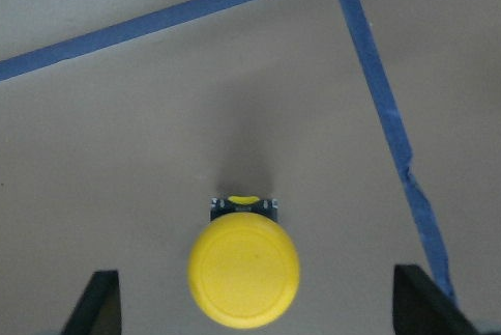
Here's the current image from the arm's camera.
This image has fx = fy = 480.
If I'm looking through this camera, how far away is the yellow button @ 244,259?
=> I'd estimate 17.6 cm.
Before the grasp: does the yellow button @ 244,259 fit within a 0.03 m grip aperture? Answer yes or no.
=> No
